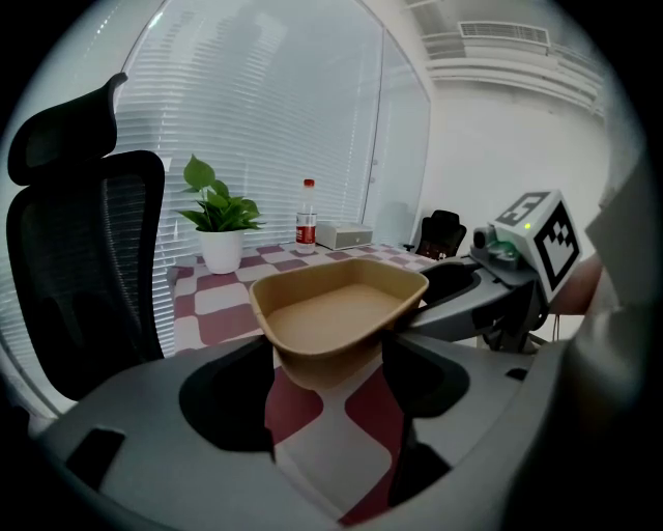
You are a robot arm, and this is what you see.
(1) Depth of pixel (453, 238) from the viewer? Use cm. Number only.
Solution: 152.0
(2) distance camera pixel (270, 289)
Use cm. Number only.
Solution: 12.5
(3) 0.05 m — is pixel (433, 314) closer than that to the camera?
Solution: no
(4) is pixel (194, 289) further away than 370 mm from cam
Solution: no
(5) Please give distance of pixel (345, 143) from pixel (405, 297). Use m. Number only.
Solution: 0.764
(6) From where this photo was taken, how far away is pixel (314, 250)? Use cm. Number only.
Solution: 51.4
